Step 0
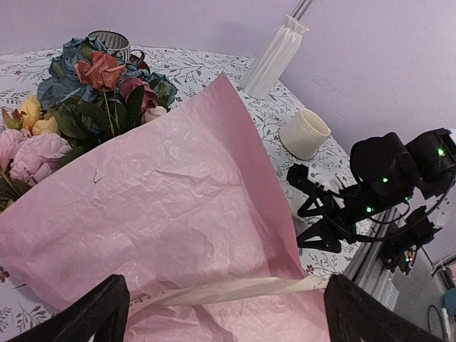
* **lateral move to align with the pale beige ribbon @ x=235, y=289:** right: 0.7 cm
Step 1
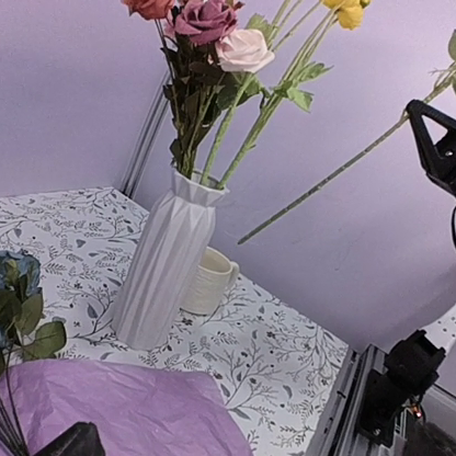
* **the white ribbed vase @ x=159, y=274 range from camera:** 42.9 cm
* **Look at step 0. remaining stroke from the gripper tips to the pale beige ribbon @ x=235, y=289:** 5.0 cm
